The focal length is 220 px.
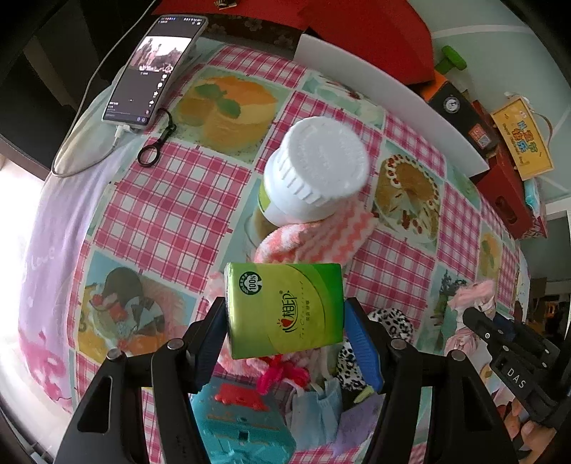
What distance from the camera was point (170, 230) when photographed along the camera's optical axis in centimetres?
20.7

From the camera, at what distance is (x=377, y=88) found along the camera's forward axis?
258 millimetres

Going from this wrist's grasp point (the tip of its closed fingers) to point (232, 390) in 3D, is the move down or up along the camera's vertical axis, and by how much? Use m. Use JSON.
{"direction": "down", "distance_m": 0.110}

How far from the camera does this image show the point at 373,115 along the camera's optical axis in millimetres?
248

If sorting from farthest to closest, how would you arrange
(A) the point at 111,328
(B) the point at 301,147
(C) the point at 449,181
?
1. (C) the point at 449,181
2. (A) the point at 111,328
3. (B) the point at 301,147

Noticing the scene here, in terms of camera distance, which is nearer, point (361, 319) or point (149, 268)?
point (361, 319)

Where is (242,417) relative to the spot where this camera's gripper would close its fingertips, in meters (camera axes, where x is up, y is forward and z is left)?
(-0.105, 0.003, 0.033)

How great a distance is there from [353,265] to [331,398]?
0.481ft

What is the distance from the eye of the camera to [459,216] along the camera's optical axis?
0.267m

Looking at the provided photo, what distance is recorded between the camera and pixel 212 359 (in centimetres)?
7.9

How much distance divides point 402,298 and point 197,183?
0.272m

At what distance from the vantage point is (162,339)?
7.56 inches

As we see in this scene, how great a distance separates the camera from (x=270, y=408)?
162mm

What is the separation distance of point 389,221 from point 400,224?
1.8cm

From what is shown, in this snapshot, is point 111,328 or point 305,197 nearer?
point 305,197

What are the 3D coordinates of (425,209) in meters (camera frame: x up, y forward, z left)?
(0.047, 0.252, -0.192)

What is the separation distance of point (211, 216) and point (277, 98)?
0.572 ft

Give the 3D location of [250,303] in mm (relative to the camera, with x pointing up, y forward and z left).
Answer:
(-28, 99, 16)

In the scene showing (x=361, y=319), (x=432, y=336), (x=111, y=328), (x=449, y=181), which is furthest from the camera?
(x=449, y=181)

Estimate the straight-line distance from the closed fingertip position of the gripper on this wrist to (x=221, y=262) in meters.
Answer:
0.110

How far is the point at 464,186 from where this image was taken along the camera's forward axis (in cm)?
27.7

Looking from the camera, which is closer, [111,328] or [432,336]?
[111,328]

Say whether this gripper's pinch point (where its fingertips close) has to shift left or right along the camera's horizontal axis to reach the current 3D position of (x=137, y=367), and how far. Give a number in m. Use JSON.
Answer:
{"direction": "left", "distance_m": 0.055}

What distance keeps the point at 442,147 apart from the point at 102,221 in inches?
20.84

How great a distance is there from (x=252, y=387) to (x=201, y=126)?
30.6cm

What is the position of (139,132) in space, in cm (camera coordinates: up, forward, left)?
(14.5, 21.1, 18.8)

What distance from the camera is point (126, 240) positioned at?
19.3cm
